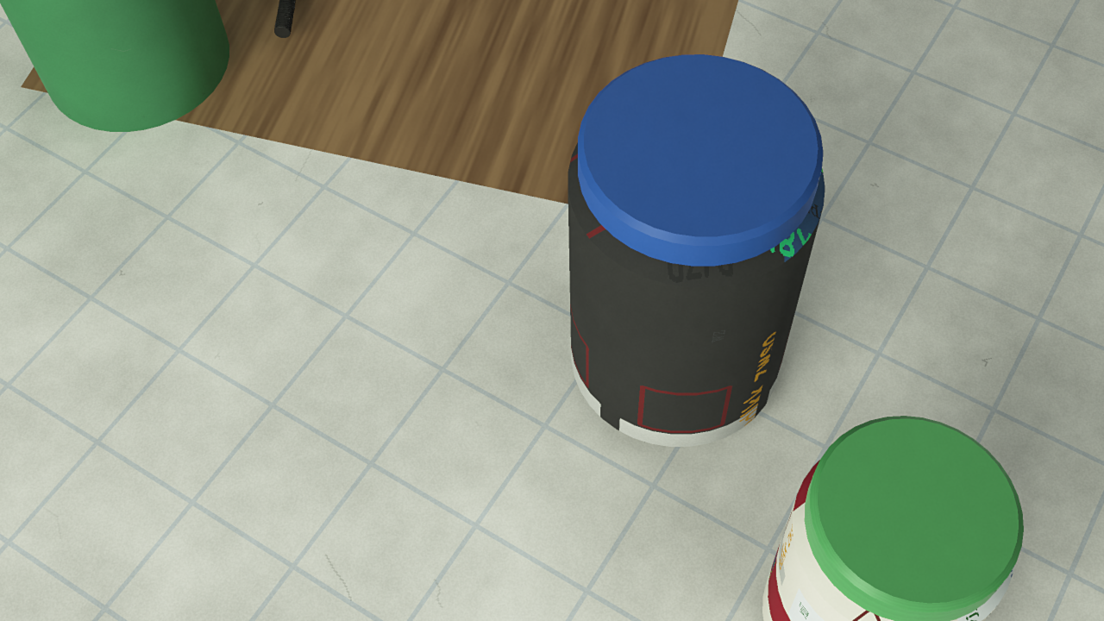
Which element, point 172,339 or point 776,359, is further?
point 172,339

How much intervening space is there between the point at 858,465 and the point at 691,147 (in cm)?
11.1

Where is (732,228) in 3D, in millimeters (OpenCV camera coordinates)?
(55, -25, 387)

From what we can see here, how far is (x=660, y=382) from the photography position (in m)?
0.46

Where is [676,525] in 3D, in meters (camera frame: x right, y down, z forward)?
(0.048, 0.082, 0.486)

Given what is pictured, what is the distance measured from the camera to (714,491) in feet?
1.62

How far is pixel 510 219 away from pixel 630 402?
12.5cm

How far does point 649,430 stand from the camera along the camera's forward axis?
48.9cm

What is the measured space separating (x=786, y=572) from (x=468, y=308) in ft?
0.63

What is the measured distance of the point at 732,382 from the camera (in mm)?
459

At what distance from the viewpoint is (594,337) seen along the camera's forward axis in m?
0.46

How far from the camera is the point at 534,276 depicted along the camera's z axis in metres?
0.55

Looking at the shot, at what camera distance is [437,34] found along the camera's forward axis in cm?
62.3

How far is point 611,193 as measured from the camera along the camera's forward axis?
0.40 m

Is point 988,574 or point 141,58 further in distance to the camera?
point 141,58

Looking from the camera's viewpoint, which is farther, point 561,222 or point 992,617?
point 561,222

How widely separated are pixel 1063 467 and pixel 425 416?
25.1 centimetres
